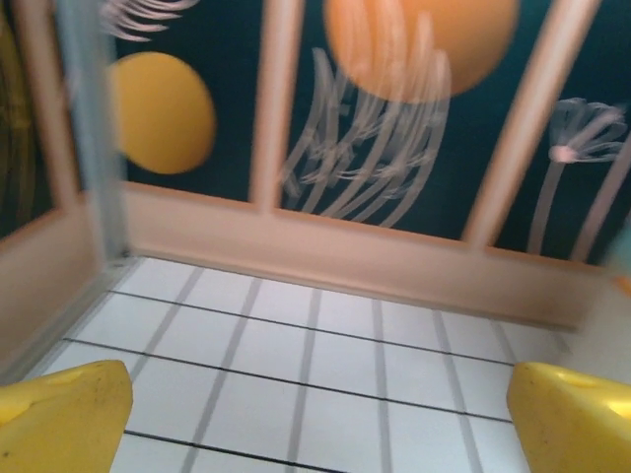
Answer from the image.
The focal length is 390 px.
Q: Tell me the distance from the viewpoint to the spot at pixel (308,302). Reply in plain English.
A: Measured from the camera, the spot at pixel (308,302) is 61.7 cm away.
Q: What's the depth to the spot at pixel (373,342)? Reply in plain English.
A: Judging by eye, the spot at pixel (373,342) is 56.1 cm from the camera.
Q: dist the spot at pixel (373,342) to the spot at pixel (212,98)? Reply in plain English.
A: The spot at pixel (212,98) lies at a distance from the spot at pixel (373,342) of about 42.2 cm.
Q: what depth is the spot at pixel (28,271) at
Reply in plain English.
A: The spot at pixel (28,271) lies at roughly 50.2 cm from the camera.
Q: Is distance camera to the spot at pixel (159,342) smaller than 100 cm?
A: Yes.
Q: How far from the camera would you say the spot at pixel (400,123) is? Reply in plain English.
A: Along the camera's viewing axis, the spot at pixel (400,123) is 55.2 cm out.
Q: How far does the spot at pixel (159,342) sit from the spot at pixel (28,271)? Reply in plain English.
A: Measured point to point, the spot at pixel (28,271) and the spot at pixel (159,342) are 19.4 cm apart.
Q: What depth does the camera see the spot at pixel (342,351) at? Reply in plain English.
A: The camera is separated from the spot at pixel (342,351) by 53.7 cm.
